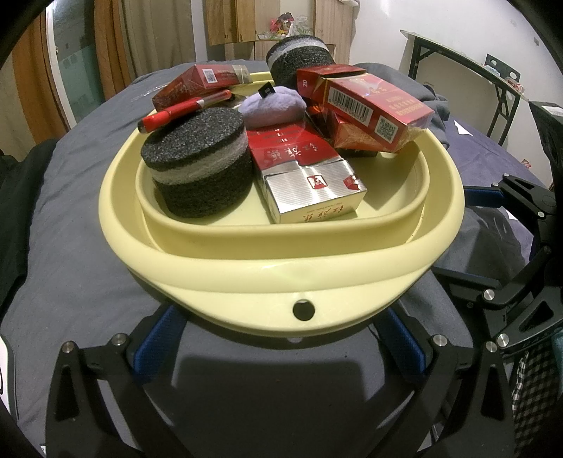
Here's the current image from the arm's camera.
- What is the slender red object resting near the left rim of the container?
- It appears to be a red pen or marker.
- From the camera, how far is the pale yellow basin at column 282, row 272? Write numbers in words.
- Seven centimetres
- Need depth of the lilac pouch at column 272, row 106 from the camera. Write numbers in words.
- Fourteen centimetres
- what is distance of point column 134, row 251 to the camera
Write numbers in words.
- Eight centimetres
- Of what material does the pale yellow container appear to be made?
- It appears to be made of smooth plastic.
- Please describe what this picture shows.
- The picture shows a rounded container holding assorted small items on a cloth-covered surface, with black mechanical gripper parts visible around it.
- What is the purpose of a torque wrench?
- A torque wrench is used to tighten a fastener to a specified torque.
